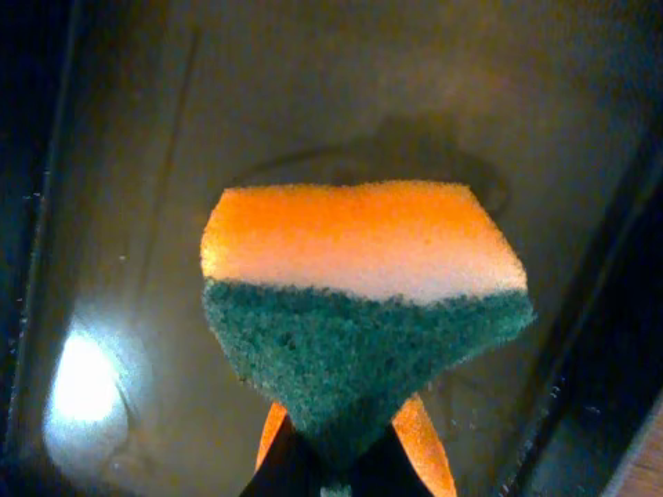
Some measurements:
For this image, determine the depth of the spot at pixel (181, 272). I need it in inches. In this image, the depth of the spot at pixel (181, 272) is roughly 6 inches.
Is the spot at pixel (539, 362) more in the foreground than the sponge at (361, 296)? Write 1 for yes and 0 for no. 0
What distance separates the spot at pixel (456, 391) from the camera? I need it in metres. The spot at pixel (456, 391) sits 0.15 metres from the camera.
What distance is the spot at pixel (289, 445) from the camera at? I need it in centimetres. The distance from the camera to the spot at pixel (289, 445) is 7 centimetres.
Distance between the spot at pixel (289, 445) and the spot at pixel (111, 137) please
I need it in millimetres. A straight line from the spot at pixel (289, 445) to the spot at pixel (111, 137) would be 124 millimetres long.
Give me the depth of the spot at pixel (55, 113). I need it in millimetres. From where the picture was taken, the spot at pixel (55, 113) is about 143 millimetres away.
